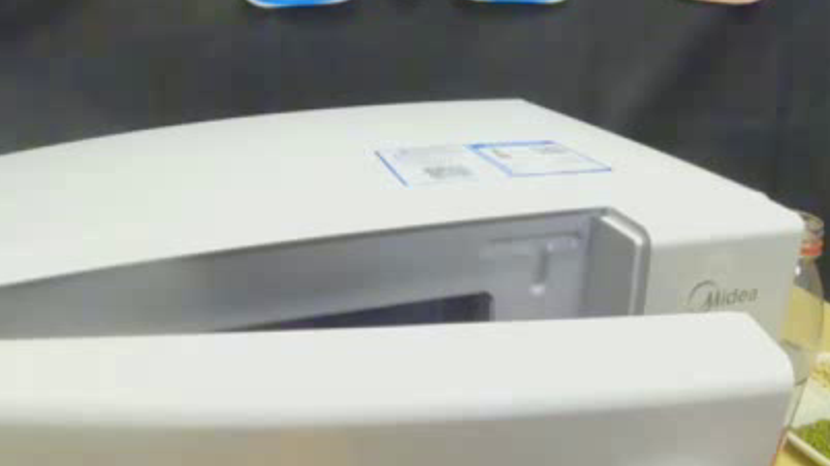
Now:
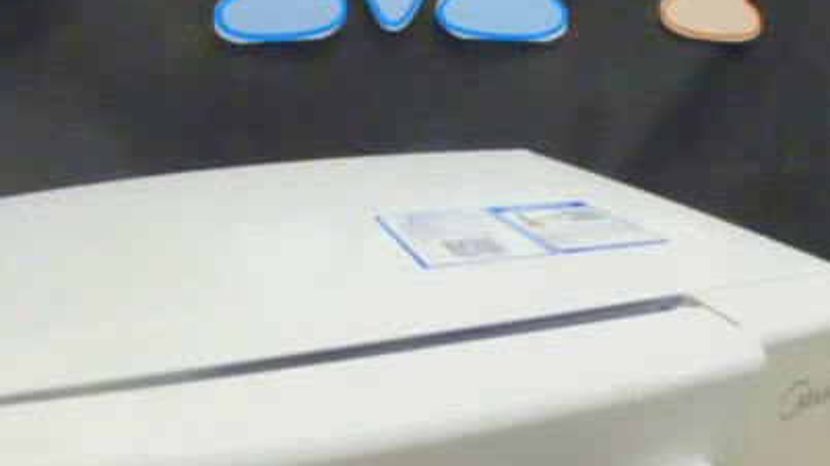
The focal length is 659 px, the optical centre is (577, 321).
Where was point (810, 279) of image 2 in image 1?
[727, 201]
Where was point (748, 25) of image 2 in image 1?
out of view
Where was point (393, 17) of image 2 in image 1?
out of view
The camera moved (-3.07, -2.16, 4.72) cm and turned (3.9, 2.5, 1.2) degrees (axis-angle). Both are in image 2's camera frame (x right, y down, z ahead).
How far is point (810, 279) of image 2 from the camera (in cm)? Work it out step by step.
Same point in image 1: (727, 201)
Lens distortion: too large to triangulate
Depth ~ 21.1 cm
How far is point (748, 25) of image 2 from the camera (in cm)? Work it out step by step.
Same point in image 1: out of view, so can't triangulate
Depth ~ 77.5 cm
